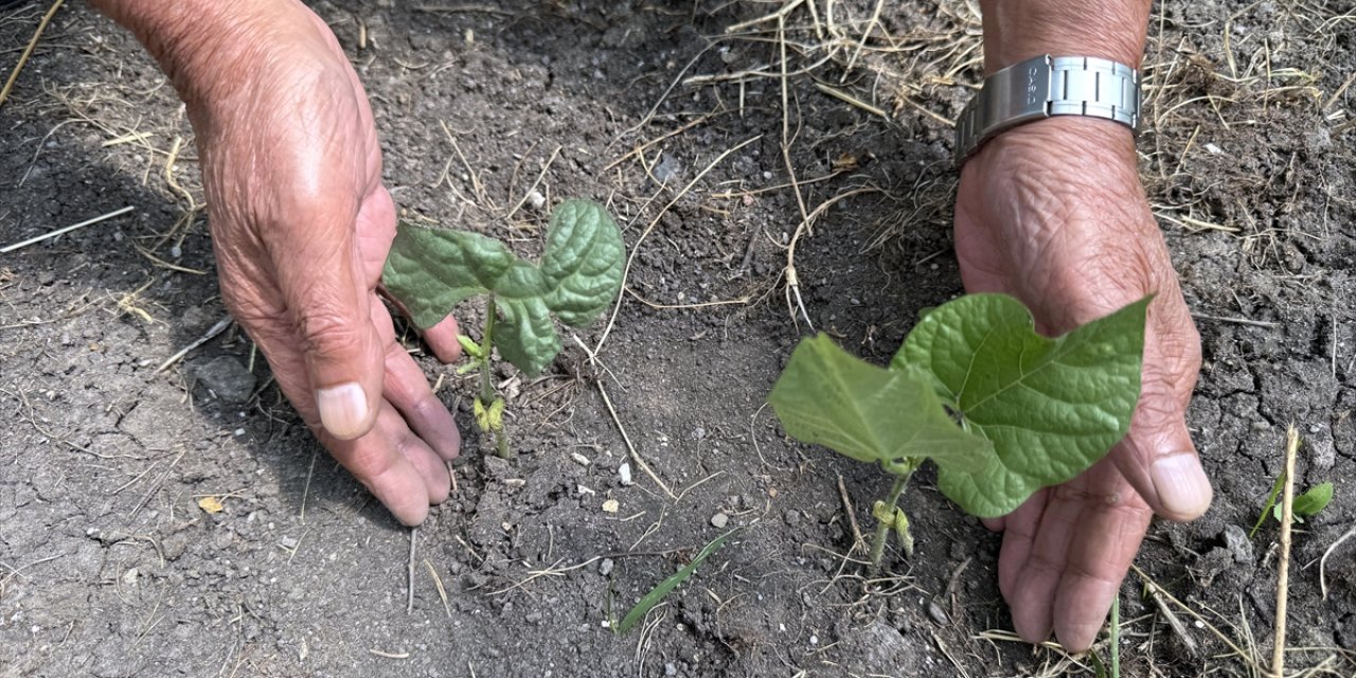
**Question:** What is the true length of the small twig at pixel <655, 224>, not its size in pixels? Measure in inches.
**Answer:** 4.3 inches

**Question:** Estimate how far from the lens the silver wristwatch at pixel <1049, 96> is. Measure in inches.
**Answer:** 17.7 inches

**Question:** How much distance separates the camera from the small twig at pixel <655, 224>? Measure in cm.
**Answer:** 51.1 centimeters

